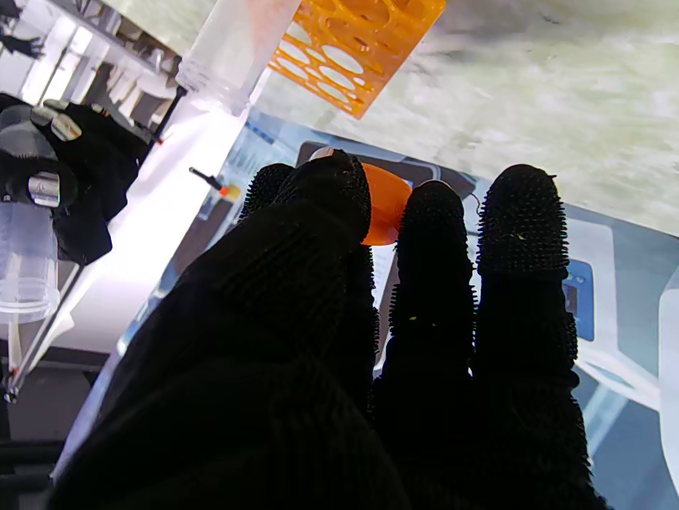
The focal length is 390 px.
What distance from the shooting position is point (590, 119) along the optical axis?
0.866 ft

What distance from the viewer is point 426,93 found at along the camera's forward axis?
1.171 ft

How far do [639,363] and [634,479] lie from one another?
13.0cm

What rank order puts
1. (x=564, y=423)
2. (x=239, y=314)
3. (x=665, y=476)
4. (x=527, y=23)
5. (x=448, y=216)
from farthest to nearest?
(x=665, y=476) > (x=527, y=23) > (x=448, y=216) > (x=564, y=423) > (x=239, y=314)

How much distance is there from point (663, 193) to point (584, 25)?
188 mm

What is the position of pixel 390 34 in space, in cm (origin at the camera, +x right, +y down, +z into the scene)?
(2.5, -10.8, 18.9)

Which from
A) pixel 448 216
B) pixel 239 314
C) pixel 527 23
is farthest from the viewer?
pixel 527 23

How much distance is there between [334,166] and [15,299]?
15.0 centimetres

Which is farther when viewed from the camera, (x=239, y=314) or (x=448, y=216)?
(x=448, y=216)

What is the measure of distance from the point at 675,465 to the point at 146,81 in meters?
2.071

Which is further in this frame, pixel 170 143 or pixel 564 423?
pixel 170 143

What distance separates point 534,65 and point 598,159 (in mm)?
116

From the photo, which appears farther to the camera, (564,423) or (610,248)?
(610,248)

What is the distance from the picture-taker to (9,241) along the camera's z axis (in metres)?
0.155

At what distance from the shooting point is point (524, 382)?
0.327 ft

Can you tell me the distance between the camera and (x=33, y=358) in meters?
1.218

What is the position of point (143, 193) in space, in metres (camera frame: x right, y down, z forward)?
(-0.678, -0.212, 1.309)

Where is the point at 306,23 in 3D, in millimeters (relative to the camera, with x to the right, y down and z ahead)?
(-19, -133, 221)

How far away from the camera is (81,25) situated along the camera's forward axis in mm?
1227

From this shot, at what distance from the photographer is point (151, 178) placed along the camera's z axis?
1309 millimetres

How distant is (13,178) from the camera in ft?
0.510

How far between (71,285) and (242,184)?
735 millimetres

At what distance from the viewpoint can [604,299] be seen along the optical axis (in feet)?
1.677
